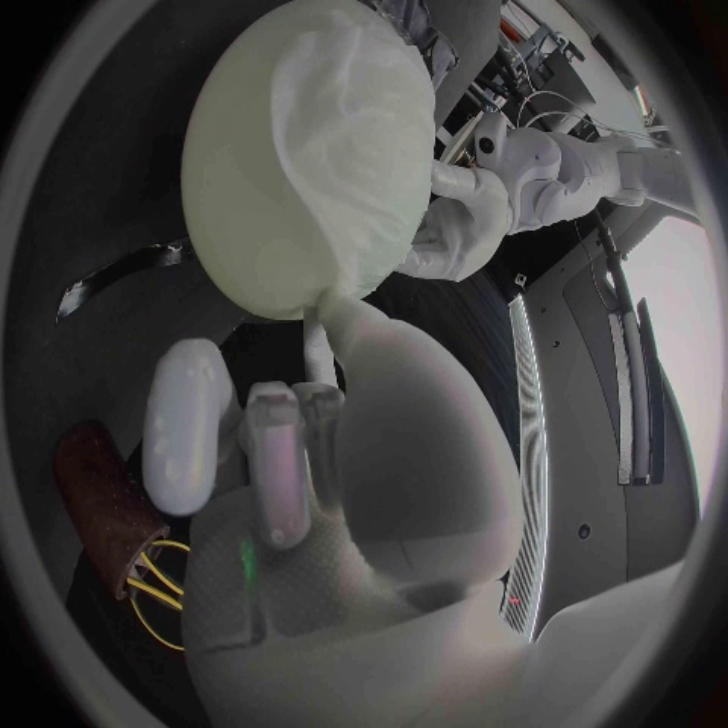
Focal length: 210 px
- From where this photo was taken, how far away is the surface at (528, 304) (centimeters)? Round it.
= 190
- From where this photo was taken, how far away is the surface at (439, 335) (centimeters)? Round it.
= 115
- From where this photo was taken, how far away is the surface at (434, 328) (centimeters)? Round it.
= 116
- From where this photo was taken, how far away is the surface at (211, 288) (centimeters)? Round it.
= 20
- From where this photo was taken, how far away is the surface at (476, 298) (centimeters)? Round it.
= 166
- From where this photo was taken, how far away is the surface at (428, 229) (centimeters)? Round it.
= 24
